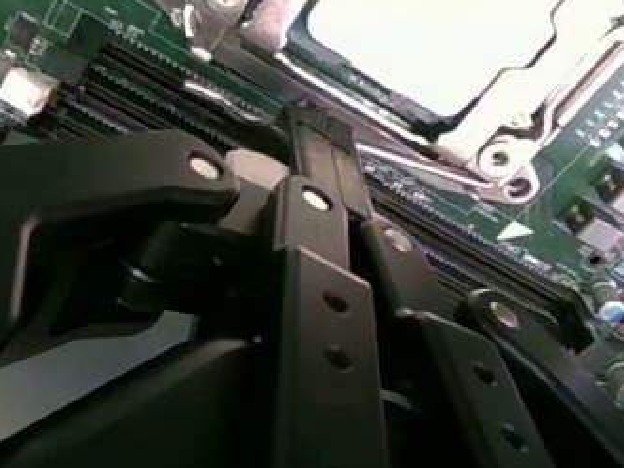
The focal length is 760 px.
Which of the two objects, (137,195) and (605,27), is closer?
(137,195)

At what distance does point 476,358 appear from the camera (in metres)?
0.103

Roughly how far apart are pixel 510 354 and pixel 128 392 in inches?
2.49

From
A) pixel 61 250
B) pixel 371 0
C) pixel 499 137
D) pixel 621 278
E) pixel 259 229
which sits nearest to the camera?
pixel 61 250

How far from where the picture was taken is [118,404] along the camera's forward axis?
0.247ft

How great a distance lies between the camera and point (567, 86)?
0.162 metres

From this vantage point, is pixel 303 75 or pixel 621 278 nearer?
pixel 303 75

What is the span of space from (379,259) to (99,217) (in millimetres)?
47

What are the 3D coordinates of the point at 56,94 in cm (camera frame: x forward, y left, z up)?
(14.3, 5.0, 2.7)

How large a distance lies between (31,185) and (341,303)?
0.042m

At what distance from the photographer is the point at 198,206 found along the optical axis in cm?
10.9

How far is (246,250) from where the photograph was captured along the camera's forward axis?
0.115 metres

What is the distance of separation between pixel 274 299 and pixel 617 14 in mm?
102

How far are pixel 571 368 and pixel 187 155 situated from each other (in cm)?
6.8

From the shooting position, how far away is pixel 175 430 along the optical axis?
76 mm

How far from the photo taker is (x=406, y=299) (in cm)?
11.5

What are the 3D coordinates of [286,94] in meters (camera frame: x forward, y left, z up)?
(0.160, 0.006, 0.030)

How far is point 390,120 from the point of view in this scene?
0.163 m

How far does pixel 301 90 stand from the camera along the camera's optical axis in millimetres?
159

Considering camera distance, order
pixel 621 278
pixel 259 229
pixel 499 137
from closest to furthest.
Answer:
1. pixel 259 229
2. pixel 499 137
3. pixel 621 278

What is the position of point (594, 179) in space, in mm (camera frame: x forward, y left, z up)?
(181, -65, 13)

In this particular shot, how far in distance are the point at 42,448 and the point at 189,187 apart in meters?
0.050
